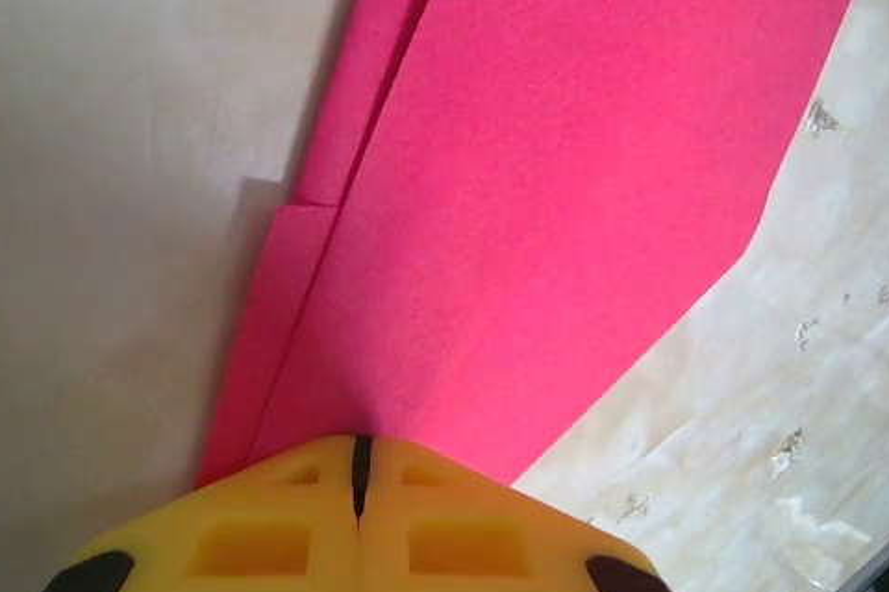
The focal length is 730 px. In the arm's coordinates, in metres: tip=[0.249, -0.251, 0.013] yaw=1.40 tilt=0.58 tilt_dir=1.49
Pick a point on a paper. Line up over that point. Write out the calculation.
Paper: pixel (588, 95)
Spot straight below the gripper: (350, 468)
Error right in the image ≈ 0.033 m
Error up in the image ≈ 0.046 m
Image right, in the arm's axes = (cos(yaw), sin(yaw)) = (cos(1.40), sin(1.40)) = (0.170, 0.985)
Image up, in the arm's axes = (-sin(yaw), cos(yaw)) = (-0.985, 0.170)
Move = error right × image right + error up × image up = 0.033 × (0.170, 0.985) + 0.046 × (-0.985, 0.170) = (-0.040, 0.040) m
New position = tip + move = (0.249, -0.251) + (-0.040, 0.040) = (0.209, -0.211) m
Length of the move = √((-0.040)² + 0.040²) = 0.057 m
Lined up to begin with (within 0.02 m)? 0.057 ≥ 0.02, so no
